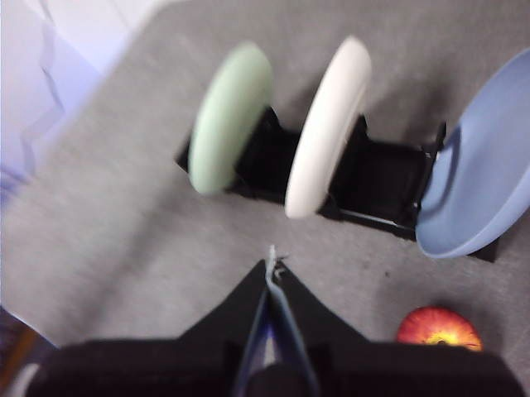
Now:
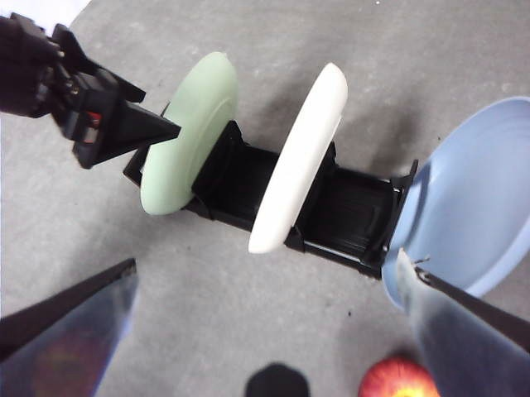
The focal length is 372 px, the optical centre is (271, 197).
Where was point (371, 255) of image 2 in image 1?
[404, 216]
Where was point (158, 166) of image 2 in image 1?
[203, 144]
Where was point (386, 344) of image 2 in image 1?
[424, 300]
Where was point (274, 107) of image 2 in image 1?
[308, 95]
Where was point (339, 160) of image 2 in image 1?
[373, 136]
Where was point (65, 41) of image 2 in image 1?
moved
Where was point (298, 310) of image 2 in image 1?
[337, 274]
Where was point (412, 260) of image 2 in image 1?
[447, 220]
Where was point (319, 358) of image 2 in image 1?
[358, 316]
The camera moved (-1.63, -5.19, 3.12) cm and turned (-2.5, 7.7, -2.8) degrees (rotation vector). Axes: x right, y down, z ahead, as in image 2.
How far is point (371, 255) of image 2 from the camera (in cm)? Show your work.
In image 1: (404, 216)
Lens distortion: small
Corrected for the turn = (404, 216) rotated by (2.5, -7.7, 2.8) degrees = (349, 204)
Parallax in y = 204 - 255 = -51 px
Pixels from centre = 204 - 197 = 7 px
Depth = (focal length * move down - pixels from centre * move ahead) / parallax = (372 * (-5.19) - 7 * 3.12) / (-51) = (-1930.68 - 21.84) / (-51) = -1952.52 / (-51) = 38.3 cm
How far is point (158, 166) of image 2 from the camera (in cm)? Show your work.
In image 1: (203, 144)
Lens distortion: small
Corrected for the turn = (203, 144) rotated by (2.5, -7.7, 2.8) degrees = (152, 121)
Parallax in y = 121 - 166 = -45 px
Pixels from centre = 121 - 197 = -76 px
Depth = (focal length * move down - pixels from centre * move ahead) / parallax = (372 * (-5.19) - (-76) * 3.12) / (-45) = (-1930.68 - (-237.12)) / (-45) = -1693.56 / (-45) = 37.6 cm
